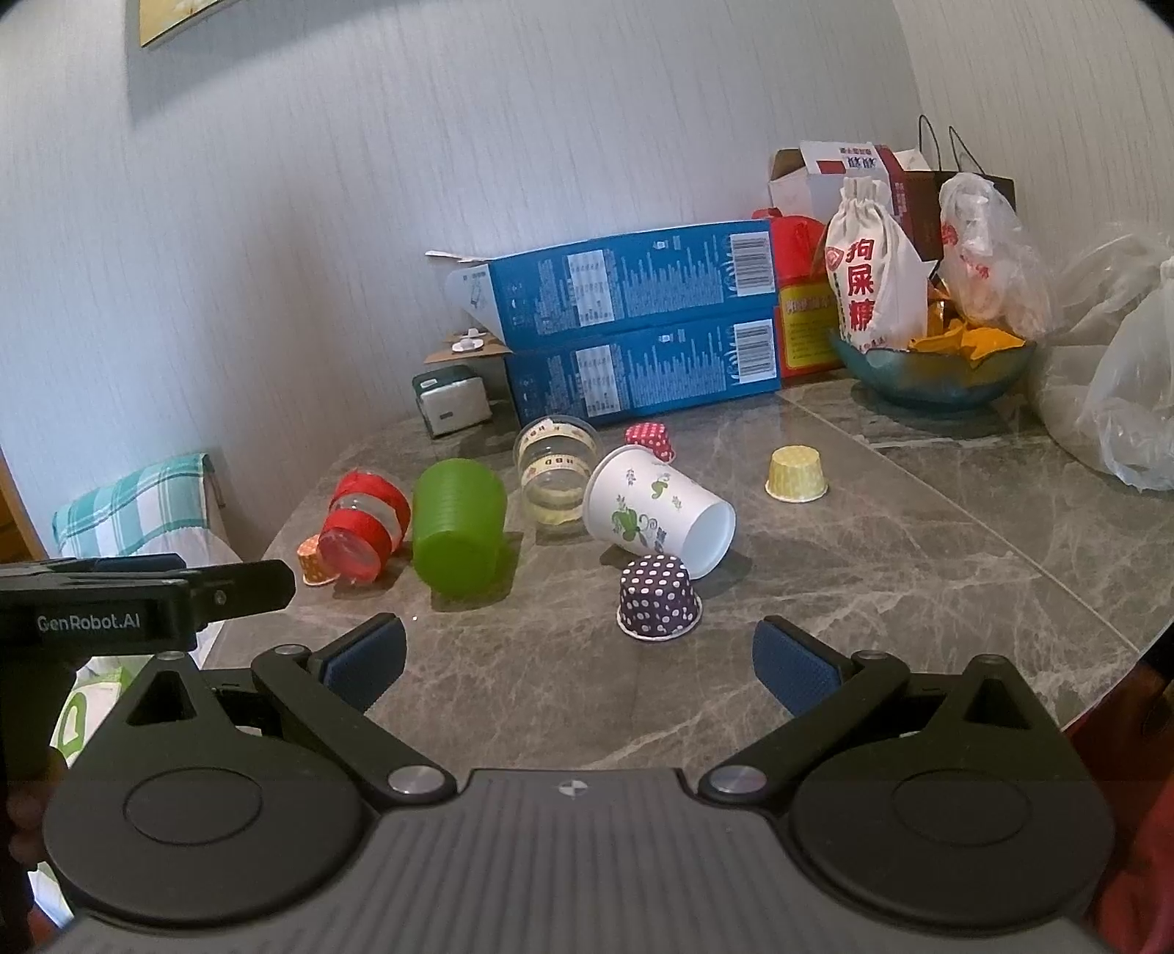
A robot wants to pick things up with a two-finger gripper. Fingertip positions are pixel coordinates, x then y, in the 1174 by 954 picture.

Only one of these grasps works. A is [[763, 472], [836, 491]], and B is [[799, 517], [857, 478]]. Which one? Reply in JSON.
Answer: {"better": "A", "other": "misses"}

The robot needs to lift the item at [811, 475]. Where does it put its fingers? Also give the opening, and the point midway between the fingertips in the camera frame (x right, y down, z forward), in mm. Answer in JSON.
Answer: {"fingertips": [[756, 483], [836, 481]], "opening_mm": 64, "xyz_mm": [165, -9, 399]}

